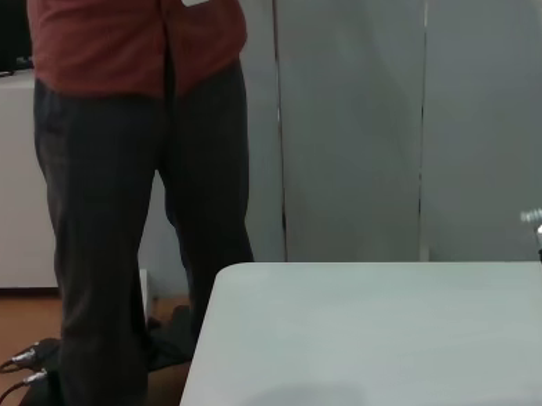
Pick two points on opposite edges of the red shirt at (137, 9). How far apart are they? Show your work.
Physical span ≈ 30.6 cm
Edges: (29, 9), (239, 9)
Span in pixels = 239 - 29 = 210 px
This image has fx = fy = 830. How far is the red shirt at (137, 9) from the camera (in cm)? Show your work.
Distance = focal length · physical span / span in pixels = 830 · 30.6 / 210 = 120.9 cm
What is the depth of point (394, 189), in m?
1.84
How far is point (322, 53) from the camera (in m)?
1.71
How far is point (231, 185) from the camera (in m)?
1.41
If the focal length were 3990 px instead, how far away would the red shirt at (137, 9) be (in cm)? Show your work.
Distance = focal length · physical span / span in pixels = 3990 · 30.6 / 210 = 581.4 cm
